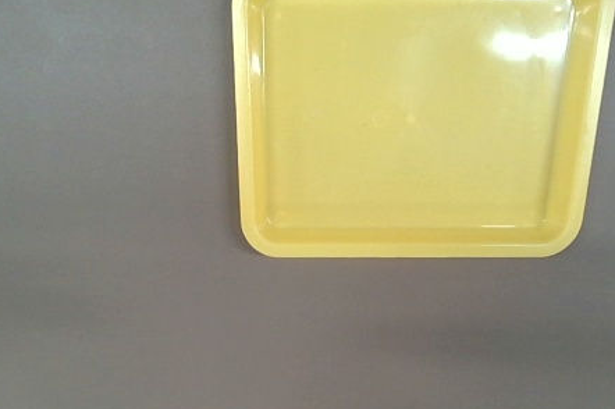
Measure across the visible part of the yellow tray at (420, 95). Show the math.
Real size: about 33.1 cm
Opposite edges: (237, 105), (598, 105)
Size in the image = 598 - 237 = 361 px
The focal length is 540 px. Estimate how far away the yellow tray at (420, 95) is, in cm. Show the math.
Distance from the camera = focal length * real size / size in the image = 540 * 33.1 / 361 = 49.5 cm
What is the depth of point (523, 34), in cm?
49.3
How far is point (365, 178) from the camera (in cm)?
54.0
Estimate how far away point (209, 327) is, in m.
0.594
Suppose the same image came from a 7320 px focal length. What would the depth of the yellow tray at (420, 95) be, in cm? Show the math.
Distance from the camera = focal length * real size / size in the image = 7320 * 33.1 / 361 = 671.2 cm
